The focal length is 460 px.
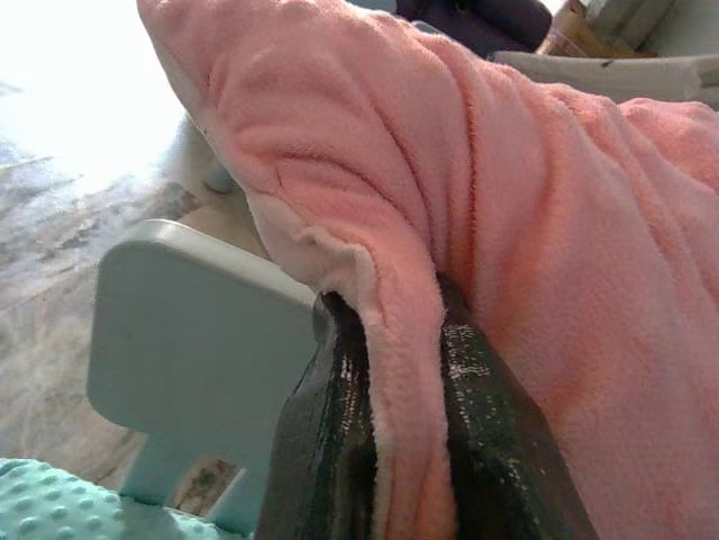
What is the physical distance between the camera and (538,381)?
3.38 inches

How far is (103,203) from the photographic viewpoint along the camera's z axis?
1.104 m

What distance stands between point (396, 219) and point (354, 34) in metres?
0.050

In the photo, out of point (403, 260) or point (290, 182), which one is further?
point (290, 182)

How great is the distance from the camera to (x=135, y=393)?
13.33 inches

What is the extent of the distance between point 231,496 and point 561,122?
17.39 inches

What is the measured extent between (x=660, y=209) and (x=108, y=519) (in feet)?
1.542

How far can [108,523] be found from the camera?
390mm

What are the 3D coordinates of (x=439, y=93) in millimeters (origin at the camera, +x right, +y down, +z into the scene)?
(17, -39, 102)

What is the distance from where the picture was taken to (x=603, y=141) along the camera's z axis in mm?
122

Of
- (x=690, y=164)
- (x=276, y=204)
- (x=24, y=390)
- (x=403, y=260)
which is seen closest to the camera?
(x=403, y=260)

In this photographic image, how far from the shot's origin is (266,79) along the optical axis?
106mm

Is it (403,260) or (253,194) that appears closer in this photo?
(403,260)

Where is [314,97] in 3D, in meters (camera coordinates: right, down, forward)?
(-0.011, -0.037, 0.100)

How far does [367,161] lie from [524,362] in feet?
0.163

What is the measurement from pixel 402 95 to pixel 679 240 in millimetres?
72

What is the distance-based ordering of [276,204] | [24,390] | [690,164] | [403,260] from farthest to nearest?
[24,390]
[690,164]
[276,204]
[403,260]

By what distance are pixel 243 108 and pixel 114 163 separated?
1.290 meters

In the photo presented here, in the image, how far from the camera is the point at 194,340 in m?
0.306

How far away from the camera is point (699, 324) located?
9.9 centimetres

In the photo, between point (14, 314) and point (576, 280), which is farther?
point (14, 314)

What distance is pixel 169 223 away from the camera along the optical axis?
11.47 inches

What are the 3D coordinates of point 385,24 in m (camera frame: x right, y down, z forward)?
(0.005, -0.060, 0.113)
